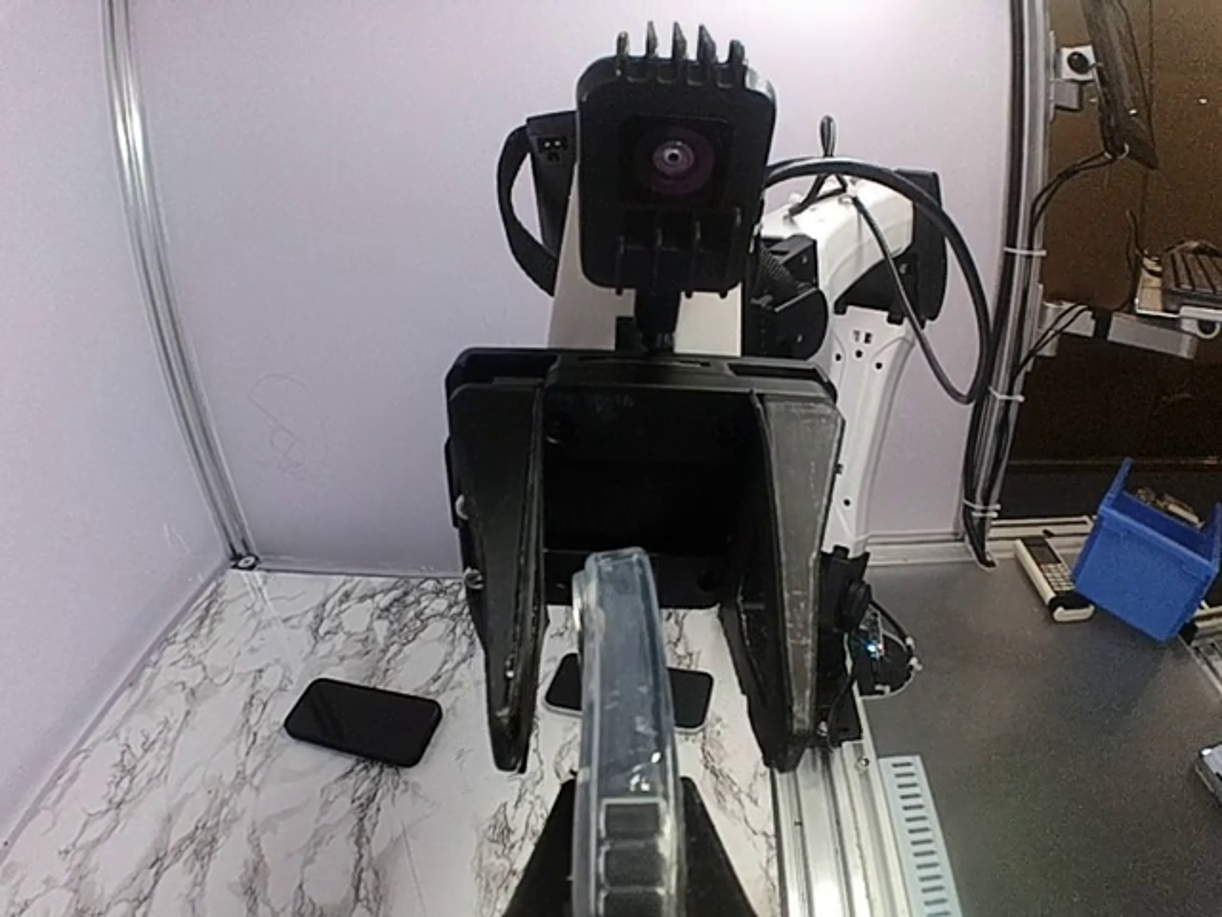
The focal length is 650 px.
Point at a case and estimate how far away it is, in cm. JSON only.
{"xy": [631, 763], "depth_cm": 6.6}
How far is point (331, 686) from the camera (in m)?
0.571
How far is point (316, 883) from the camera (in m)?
0.391
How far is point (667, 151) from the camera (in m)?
0.111
